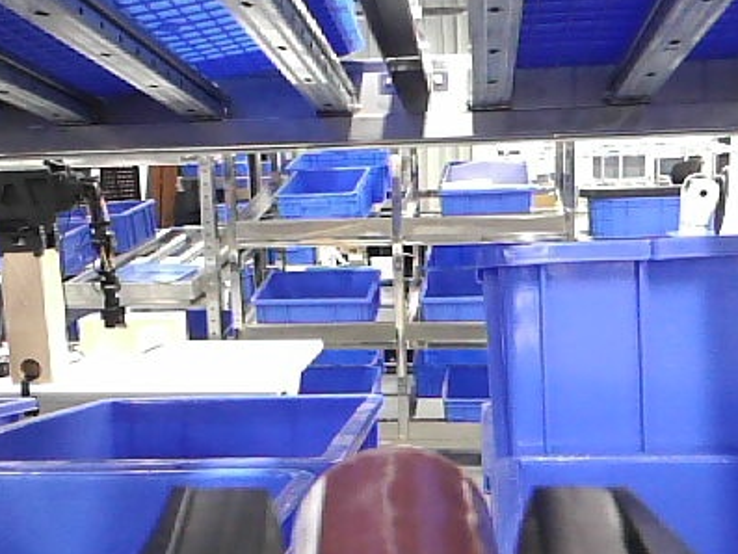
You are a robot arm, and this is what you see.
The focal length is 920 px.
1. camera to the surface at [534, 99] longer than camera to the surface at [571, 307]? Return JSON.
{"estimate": true}
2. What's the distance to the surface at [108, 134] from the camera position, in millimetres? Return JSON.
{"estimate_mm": 1032}
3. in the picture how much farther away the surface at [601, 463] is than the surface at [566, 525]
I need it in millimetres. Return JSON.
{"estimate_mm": 488}
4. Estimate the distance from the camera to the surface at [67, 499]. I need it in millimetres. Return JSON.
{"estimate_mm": 639}
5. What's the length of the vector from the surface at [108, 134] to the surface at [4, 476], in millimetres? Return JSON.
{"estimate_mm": 490}
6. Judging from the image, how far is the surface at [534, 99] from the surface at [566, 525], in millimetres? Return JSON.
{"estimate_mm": 902}
